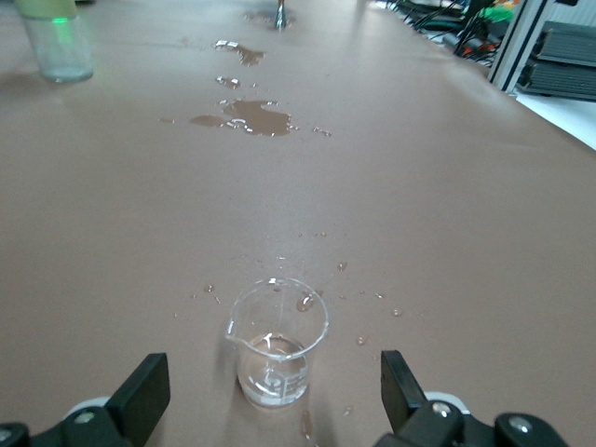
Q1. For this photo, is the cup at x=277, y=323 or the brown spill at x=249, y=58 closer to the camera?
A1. cup

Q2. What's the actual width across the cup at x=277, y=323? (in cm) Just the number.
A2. 6

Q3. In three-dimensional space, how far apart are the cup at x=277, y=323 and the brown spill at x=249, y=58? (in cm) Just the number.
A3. 62

